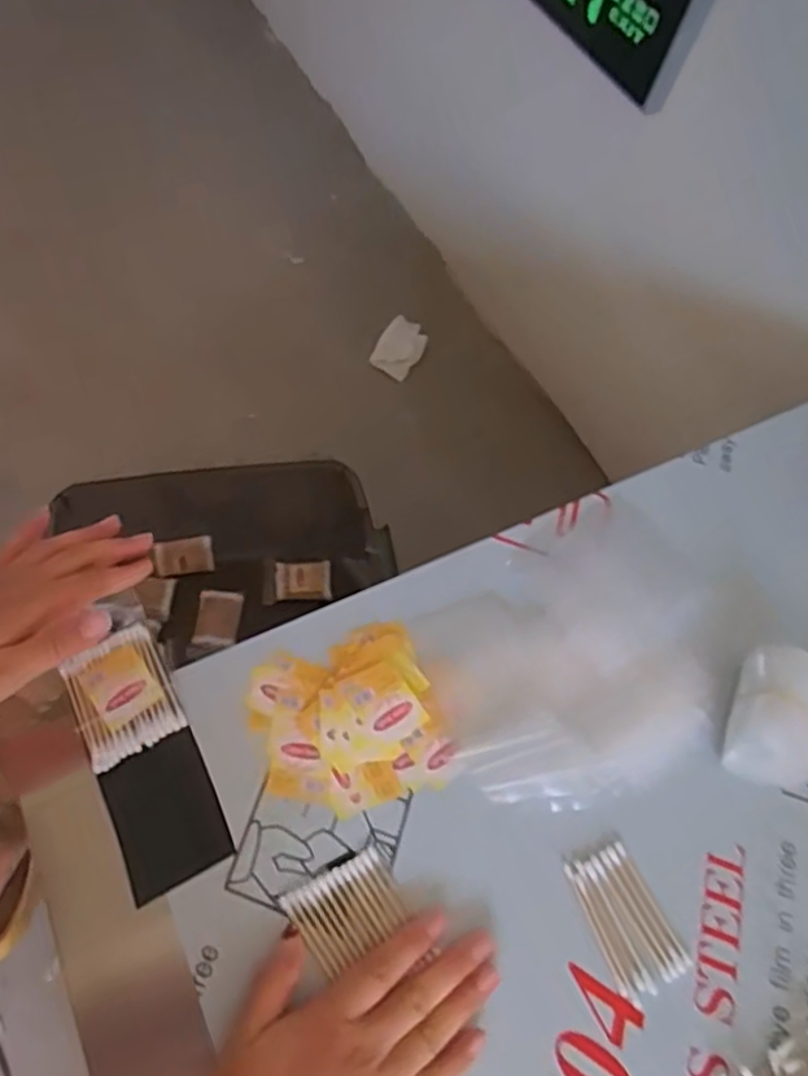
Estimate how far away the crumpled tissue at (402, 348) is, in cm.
126.0
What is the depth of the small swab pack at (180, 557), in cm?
100.7
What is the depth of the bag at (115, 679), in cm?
50.2
